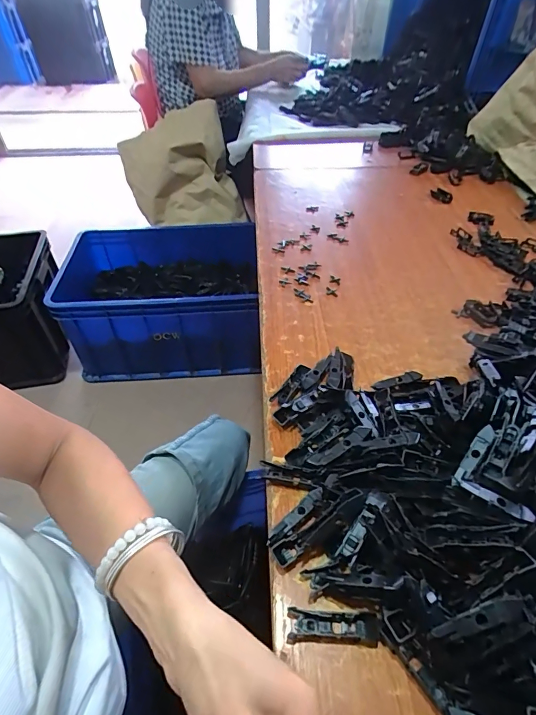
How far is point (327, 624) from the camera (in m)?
0.304
